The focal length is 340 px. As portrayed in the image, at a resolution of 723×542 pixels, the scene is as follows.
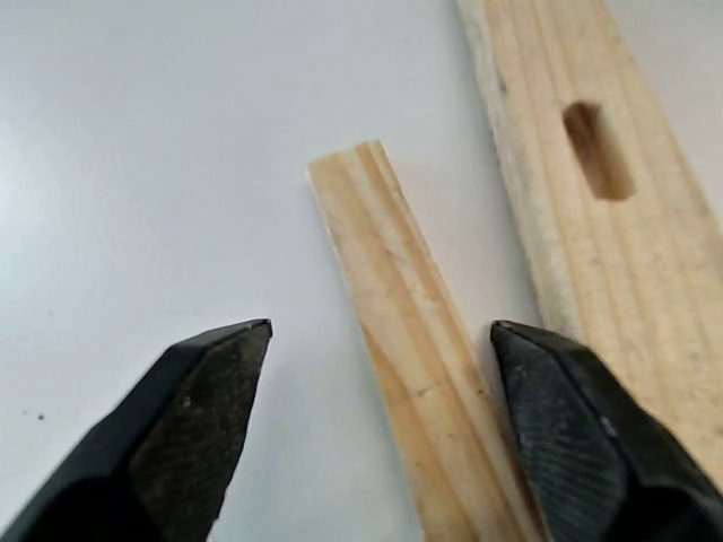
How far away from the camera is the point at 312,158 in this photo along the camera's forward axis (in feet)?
0.41

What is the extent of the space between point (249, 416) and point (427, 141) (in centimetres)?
10.6

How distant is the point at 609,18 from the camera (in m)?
0.11

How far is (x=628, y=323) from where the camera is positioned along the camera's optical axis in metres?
0.09

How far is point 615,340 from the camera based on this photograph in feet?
0.29

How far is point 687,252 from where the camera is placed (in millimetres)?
92

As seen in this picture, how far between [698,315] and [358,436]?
0.10 m

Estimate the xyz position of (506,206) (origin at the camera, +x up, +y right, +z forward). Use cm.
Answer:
(3.1, 4.5, 11.7)

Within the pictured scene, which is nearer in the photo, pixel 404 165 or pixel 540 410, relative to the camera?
pixel 540 410

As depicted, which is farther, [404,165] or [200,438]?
[404,165]

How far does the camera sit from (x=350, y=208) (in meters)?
0.11

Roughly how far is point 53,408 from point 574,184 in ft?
0.57

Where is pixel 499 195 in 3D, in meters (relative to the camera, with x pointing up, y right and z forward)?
(0.035, 0.044, 0.118)

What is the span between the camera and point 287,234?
0.12 metres

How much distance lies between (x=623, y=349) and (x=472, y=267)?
4.6 cm

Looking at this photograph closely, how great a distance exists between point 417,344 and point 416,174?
0.06 meters

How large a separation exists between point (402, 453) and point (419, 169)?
9.2 cm

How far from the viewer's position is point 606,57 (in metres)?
0.11

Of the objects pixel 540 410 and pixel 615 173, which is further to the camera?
pixel 615 173

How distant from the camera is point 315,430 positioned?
10.1 cm

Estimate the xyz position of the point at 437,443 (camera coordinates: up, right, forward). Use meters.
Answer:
(-0.037, 0.016, 0.087)
